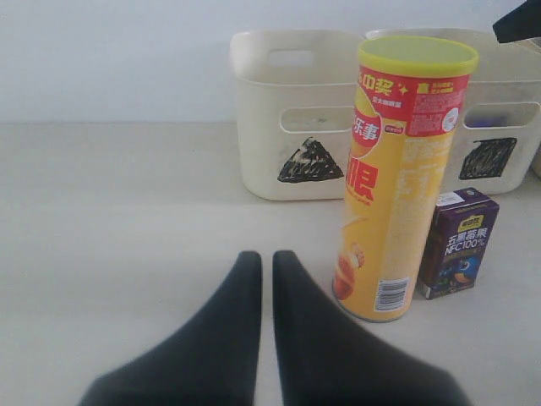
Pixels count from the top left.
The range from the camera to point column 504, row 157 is 45.5cm.
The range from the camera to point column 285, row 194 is 47.7cm.
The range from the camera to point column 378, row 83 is 23.7cm.
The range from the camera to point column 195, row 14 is 59.8cm.
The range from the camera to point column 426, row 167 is 25.6cm.
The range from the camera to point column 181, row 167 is 56.0cm.
